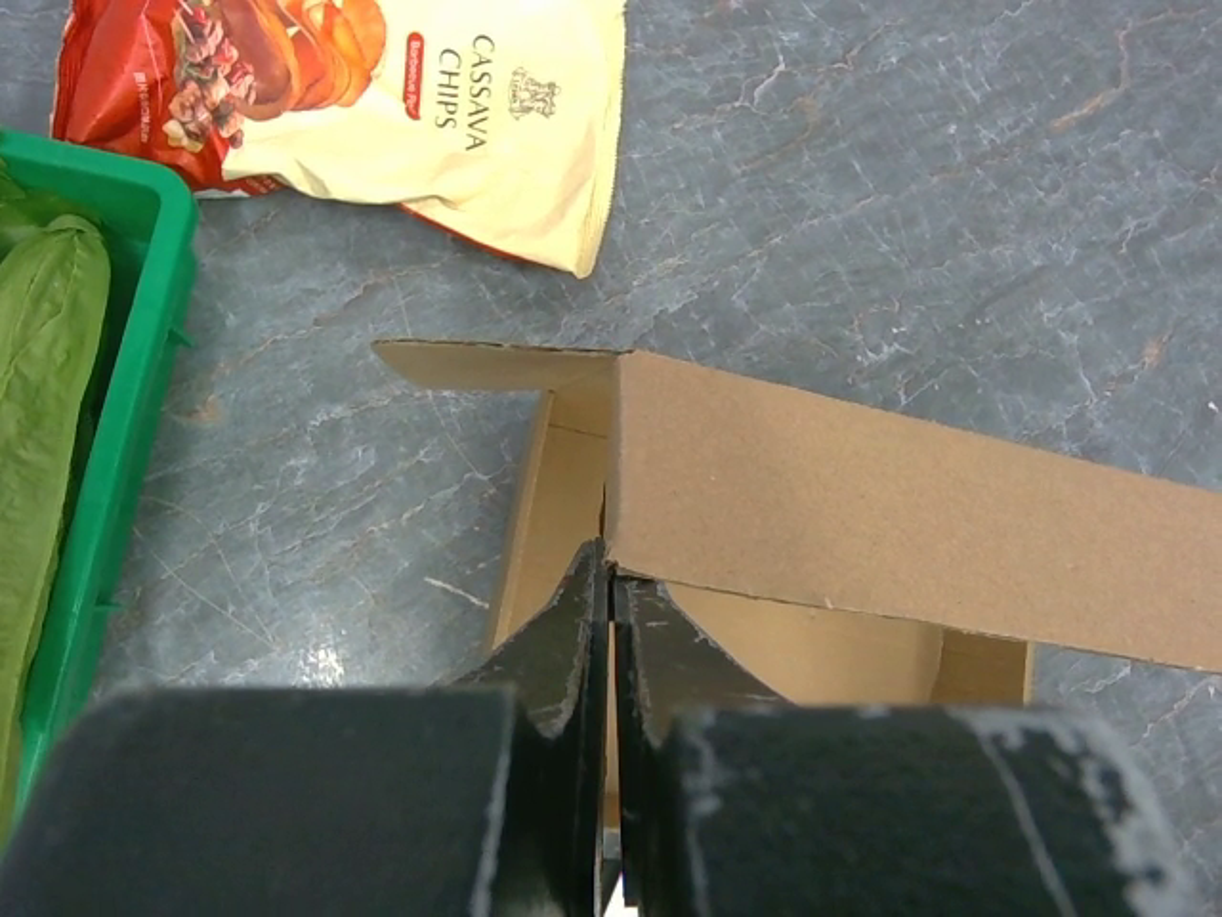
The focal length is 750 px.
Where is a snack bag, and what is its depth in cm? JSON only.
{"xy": [468, 113], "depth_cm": 38.8}
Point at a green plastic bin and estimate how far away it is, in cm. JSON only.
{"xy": [142, 201], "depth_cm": 32.1}
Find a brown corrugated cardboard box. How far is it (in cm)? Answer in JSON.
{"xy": [871, 554], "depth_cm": 13.6}
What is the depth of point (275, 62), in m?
0.345
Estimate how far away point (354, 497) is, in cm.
36.9
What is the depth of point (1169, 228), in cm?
51.8
